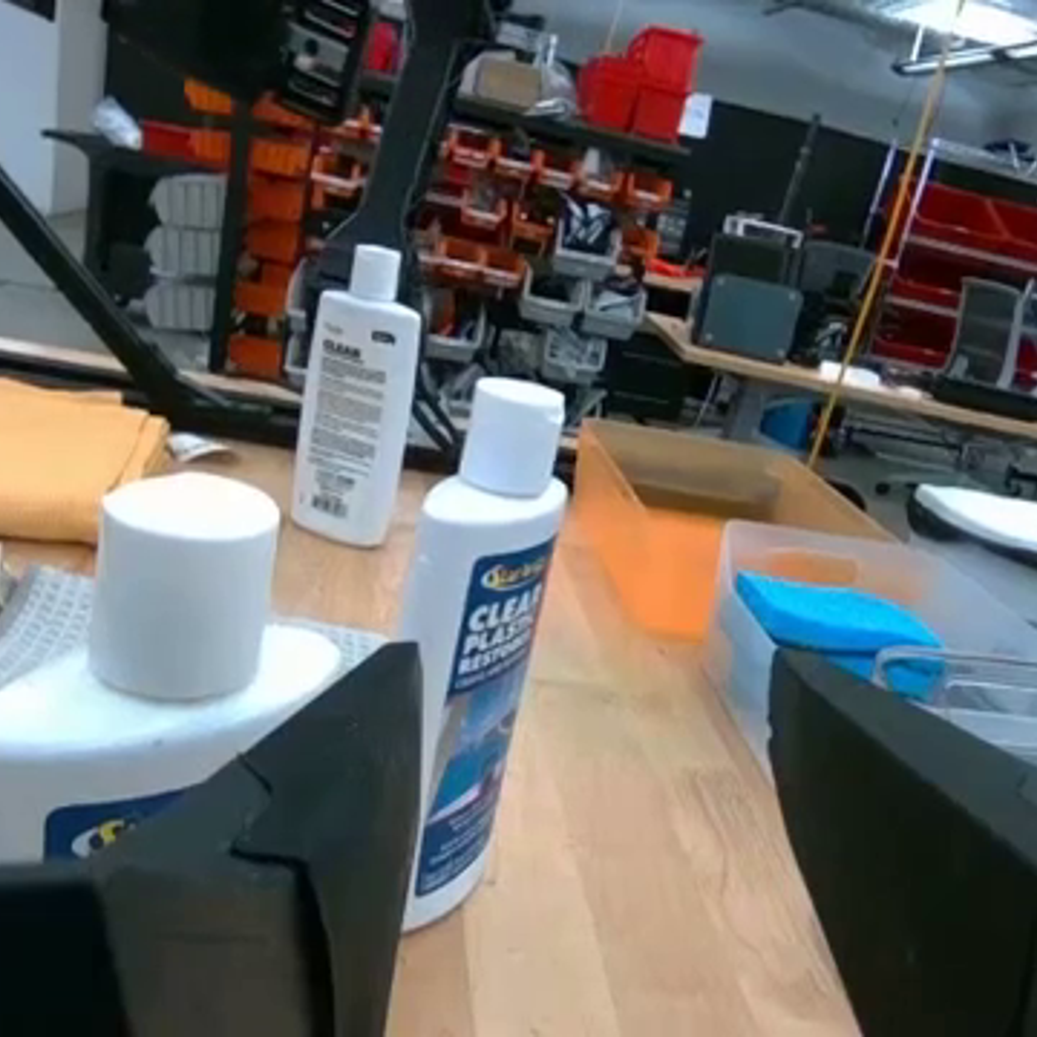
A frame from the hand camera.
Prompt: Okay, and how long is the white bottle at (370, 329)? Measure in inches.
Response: 7.0

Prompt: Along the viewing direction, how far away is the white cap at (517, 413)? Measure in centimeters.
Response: 25.6

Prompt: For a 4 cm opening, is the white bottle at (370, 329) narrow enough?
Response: no

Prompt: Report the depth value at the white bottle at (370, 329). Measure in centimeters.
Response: 54.2

